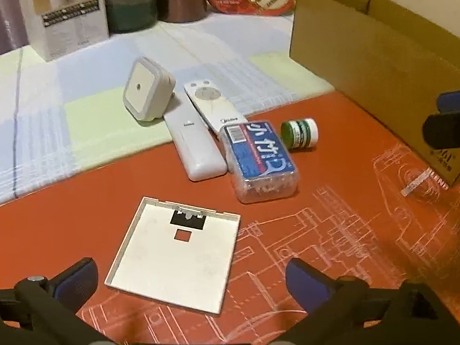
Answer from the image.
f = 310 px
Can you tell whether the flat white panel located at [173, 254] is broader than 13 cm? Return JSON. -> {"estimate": false}
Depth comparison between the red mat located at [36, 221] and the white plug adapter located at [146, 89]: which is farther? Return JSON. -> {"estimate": "white plug adapter"}
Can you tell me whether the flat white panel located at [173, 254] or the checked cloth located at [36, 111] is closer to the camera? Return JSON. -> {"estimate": "flat white panel"}
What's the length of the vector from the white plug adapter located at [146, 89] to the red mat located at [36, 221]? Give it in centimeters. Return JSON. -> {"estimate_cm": 18.3}
